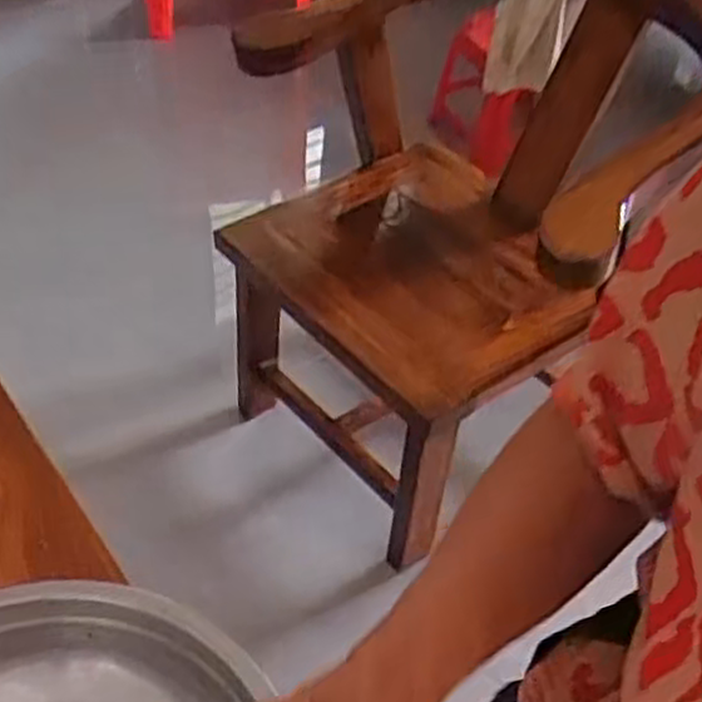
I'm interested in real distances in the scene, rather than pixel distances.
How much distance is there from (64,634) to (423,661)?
0.252 m

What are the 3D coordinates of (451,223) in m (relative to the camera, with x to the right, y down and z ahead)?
(0.140, -0.178, 1.296)

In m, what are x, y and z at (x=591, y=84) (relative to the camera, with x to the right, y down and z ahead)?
(0.326, -0.363, 1.281)

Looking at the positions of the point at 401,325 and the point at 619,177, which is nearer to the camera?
the point at 619,177

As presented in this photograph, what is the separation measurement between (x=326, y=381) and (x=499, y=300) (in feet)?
1.927

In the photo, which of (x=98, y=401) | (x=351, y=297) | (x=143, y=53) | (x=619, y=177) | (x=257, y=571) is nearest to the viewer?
(x=619, y=177)

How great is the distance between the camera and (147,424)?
1.511m

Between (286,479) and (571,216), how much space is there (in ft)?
2.282

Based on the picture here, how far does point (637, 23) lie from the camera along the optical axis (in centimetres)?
125.2

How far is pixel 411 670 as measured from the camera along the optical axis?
0.299 m

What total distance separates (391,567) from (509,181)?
0.591 m

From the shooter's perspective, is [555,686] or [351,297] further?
[351,297]

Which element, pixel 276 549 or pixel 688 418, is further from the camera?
pixel 276 549

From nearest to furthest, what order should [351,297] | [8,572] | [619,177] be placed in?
[8,572]
[619,177]
[351,297]

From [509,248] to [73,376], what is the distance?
804mm

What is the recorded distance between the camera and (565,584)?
36.9 centimetres

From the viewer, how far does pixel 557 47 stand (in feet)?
4.404

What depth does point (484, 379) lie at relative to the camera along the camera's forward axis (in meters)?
1.137

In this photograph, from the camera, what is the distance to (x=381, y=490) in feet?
4.727

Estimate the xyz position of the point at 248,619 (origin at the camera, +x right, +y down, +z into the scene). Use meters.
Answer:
(-0.150, 0.395, 1.284)

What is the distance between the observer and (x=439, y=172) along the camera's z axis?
1448mm

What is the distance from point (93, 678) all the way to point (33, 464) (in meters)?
0.197

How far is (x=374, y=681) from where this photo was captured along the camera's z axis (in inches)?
11.41
